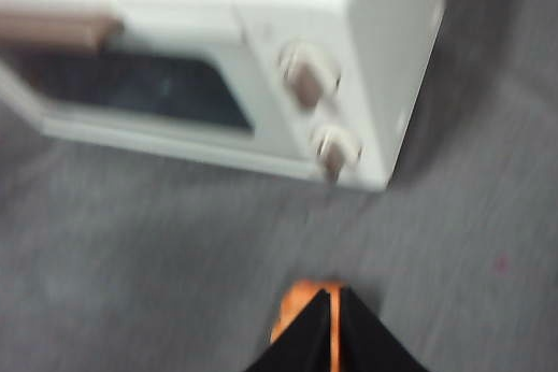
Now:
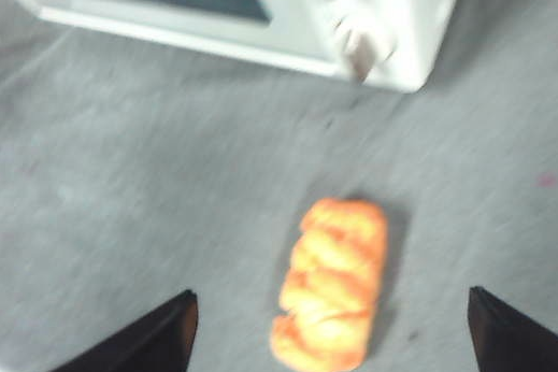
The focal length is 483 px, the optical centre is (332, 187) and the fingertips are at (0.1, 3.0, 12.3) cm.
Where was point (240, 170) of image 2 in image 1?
[222, 262]
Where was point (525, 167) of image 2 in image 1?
[481, 253]
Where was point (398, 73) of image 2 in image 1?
[365, 173]
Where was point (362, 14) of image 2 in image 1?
[333, 126]
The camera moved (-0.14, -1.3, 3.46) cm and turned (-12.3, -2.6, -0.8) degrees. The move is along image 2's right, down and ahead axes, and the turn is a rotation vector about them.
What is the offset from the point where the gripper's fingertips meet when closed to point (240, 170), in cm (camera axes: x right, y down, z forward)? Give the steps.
In image 1: (222, 262)
Lens distortion: small
Corrected for the turn = (222, 262) rotated by (12.3, 2.6, 0.8) degrees = (246, 156)
Shift in y = 156 − 170 = -14 px
Pixels from centre = 156 − 187 = -31 px
Depth = (focal length × move down − pixels from centre × move ahead) ÷ shift = (483 × (-1.3) − (-31) × 3.46) ÷ (-14) = (-627.9 − (-107.26)) ÷ (-14) = -520.64 ÷ (-14) = 37.2 cm
Right of the camera = (x − centre x) × depth ÷ focal length = (240 − 332) × 37.2 ÷ 483 = -7.1 cm
Down from the camera = (y − centre y) × depth ÷ focal length = (170 − 187) × 37.2 ÷ 483 = -1.3 cm
From the fingertips = (right, down, depth) − fingertips = (-7.1, -1.3, 37.2) − (0.1, 3.0, 12.3) = (-7.2, -4.3, 24.9) cm
Would the fingertips close on that exact spot? no
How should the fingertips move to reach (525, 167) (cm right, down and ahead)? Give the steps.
In image 1: (481, 253)
Lens distortion: small
Corrected for the turn = (481, 253) rotated by (12.3, 2.6, 0.8) degrees = (504, 151)
Shift in x = 504 − 525 = -21 px
Pixels from centre = 504 − 332 = 172 px
Depth = (focal length × move right − pixels from centre × move ahead) ÷ shift = (483 × (-0.14) − 172 × 3.46) ÷ (-21) = (-67.62 − 595.12) ÷ (-21) = -662.74 ÷ (-21) = 31.6 cm
Right of the camera = (x − centre x) × depth ÷ focal length = (525 − 332) × 31.6 ÷ 483 = 12.6 cm
Down from the camera = (y − centre y) × depth ÷ focal length = (167 − 187) × 31.6 ÷ 483 = -1.3 cm
From the fingertips = (right, down, depth) − fingertips = (12.6, -1.3, 31.6) − (0.1, 3.0, 12.3) = (12.5, -4.3, 19.3) cm
Would the fingertips close on that exact spot? no
